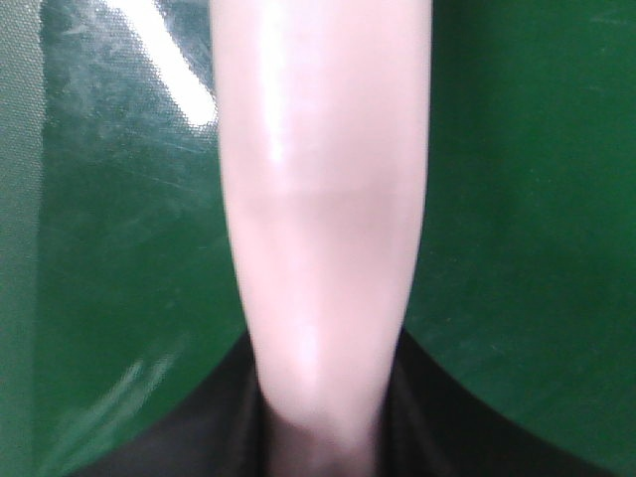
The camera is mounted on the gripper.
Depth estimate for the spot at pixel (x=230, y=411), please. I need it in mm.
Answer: About 75 millimeters.
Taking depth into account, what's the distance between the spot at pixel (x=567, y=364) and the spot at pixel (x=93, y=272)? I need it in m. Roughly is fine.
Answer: About 0.20 meters.
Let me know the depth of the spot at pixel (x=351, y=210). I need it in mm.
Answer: About 86 millimeters.
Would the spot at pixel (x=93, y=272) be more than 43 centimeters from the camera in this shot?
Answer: No.
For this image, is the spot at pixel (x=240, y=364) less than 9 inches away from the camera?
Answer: Yes.
